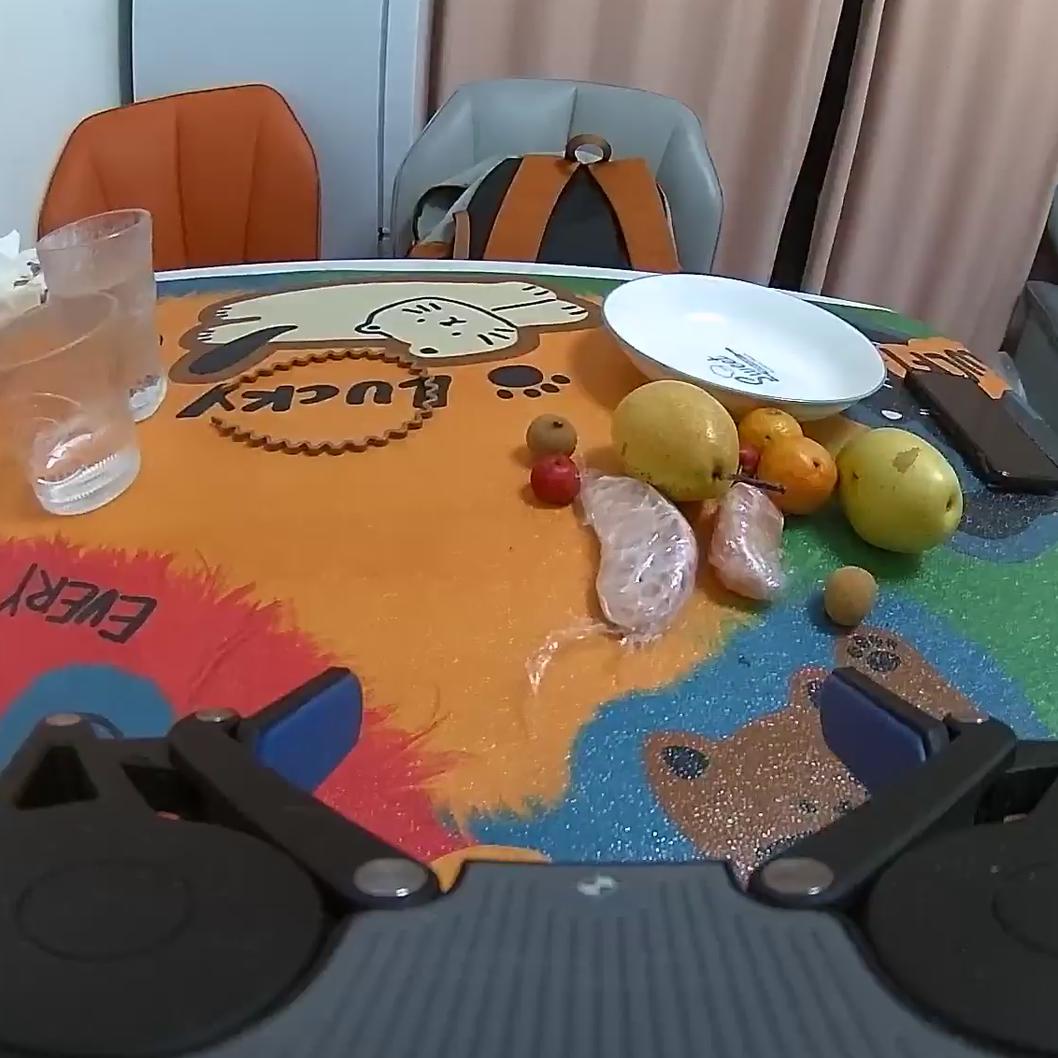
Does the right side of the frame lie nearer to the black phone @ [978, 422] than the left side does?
yes
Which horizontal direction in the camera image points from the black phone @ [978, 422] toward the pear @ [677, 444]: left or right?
left
